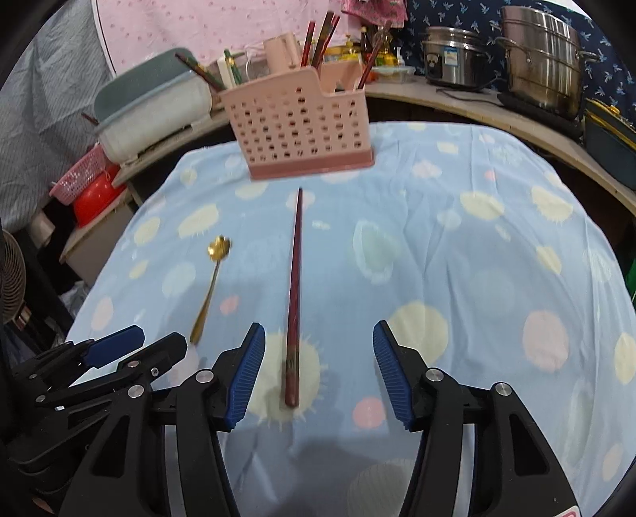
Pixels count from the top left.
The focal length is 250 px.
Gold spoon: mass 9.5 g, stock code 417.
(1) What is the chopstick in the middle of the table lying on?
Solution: A light blue patterned tablecloth
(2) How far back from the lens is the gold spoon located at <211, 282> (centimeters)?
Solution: approximately 21.9 cm
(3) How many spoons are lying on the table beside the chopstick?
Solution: One
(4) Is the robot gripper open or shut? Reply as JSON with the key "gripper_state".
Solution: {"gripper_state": "open"}
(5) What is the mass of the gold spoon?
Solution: 9.5 g
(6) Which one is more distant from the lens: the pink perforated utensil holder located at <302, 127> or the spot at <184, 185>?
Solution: the spot at <184, 185>
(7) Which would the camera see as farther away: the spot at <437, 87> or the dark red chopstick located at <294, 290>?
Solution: the spot at <437, 87>
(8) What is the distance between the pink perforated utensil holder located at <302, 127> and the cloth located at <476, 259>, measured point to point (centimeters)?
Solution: approximately 24.4 cm
